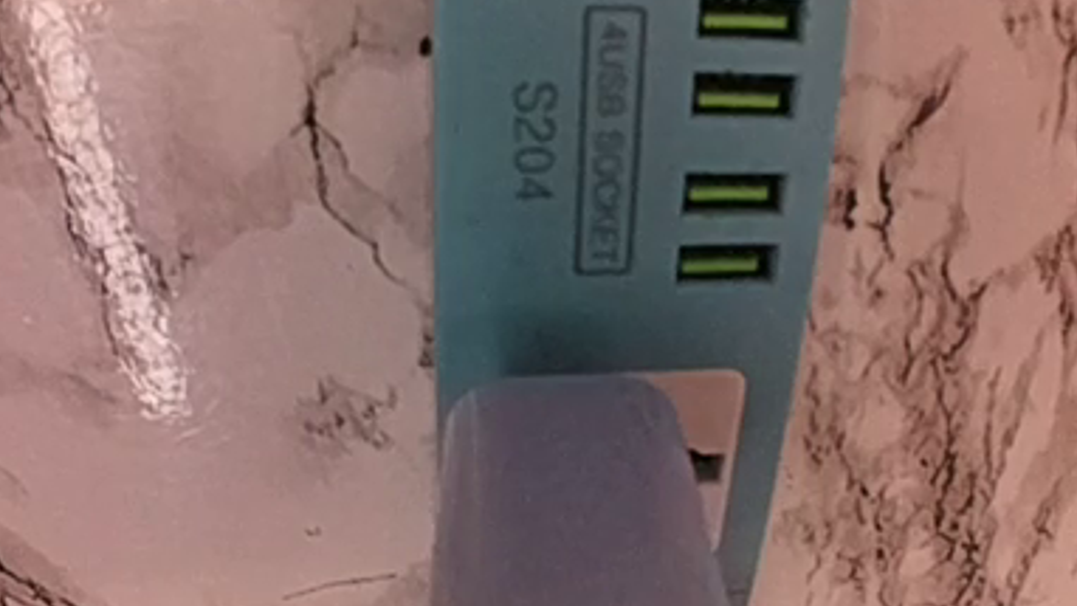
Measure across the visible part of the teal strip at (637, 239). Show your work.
True span ≈ 4.8 cm
Edges: (435, 213), (812, 262)
Span in the image = sqrt((812 - 435)^2 + (262 - 213)^2) = 380 px
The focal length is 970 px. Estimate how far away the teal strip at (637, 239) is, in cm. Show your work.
Depth = focal length * true span / span in the image = 970 * 4.8 / 380 = 12.3 cm
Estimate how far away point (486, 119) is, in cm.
10.9
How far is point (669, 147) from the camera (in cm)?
11.3
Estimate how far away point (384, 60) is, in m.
0.14
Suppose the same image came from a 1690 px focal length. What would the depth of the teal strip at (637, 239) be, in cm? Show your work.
Depth = focal length * true span / span in the image = 1690 * 4.8 / 380 = 21.3 cm
